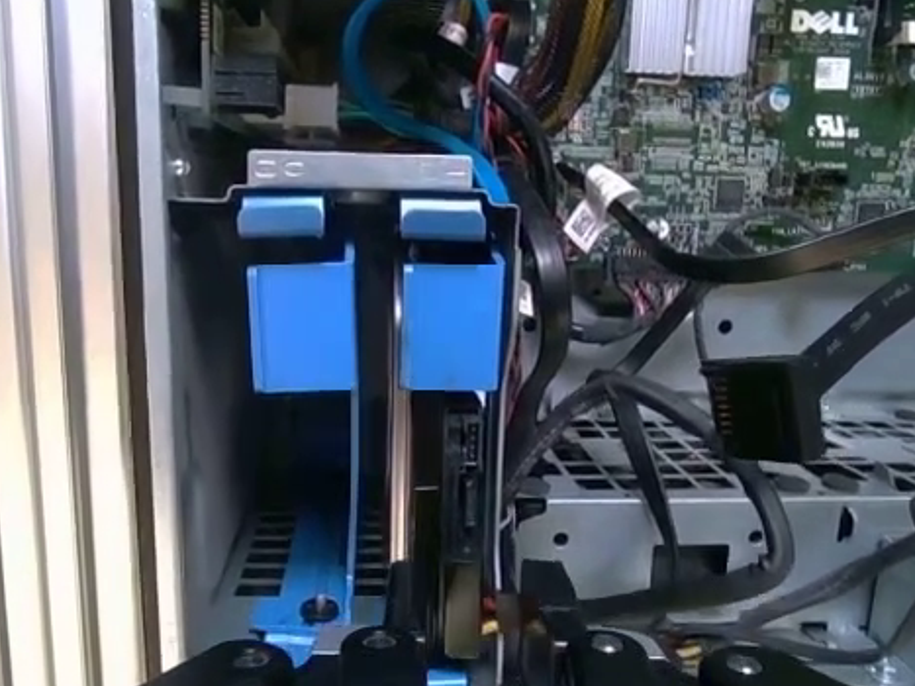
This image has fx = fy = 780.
Of the motherboard and the black connector at [769, 396], which lies nearer to the camera?
The black connector
How wide is the black connector at [769, 396], so I know how far to open the claw, in cm?
About 1.5 cm
